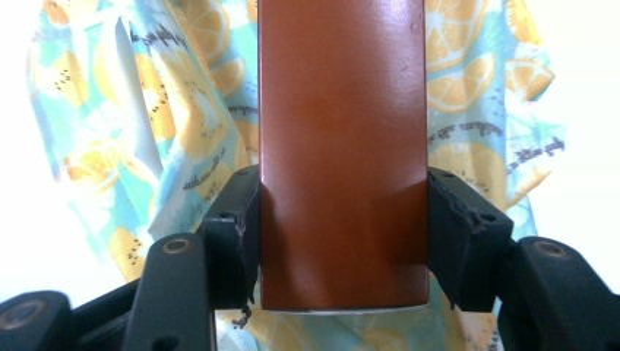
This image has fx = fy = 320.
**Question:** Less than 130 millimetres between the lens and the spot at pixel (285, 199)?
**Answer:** Yes.

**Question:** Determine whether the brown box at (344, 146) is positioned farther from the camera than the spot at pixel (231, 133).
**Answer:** No.

